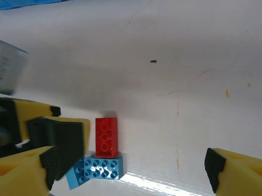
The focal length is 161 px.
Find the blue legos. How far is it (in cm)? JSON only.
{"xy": [102, 168], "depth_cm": 25.8}
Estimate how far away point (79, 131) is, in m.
0.163
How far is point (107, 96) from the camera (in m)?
0.295
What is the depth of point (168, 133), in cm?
25.0
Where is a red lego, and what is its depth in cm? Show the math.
Pixel: (106, 137)
Opposite edges: (106, 117), (106, 157)
Apparent size = 157 - 117 = 40 px
Physical size ≈ 6.4 cm
Depth = focal length · physical size / apparent size = 161 · 6.4 / 40 = 25.8 cm
